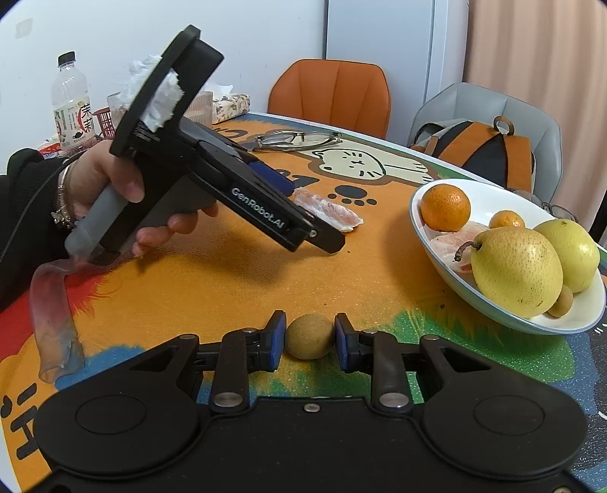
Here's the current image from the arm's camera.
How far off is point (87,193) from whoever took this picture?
15.3 centimeters.

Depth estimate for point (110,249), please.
17.5 centimeters.

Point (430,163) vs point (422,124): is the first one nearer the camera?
Yep.

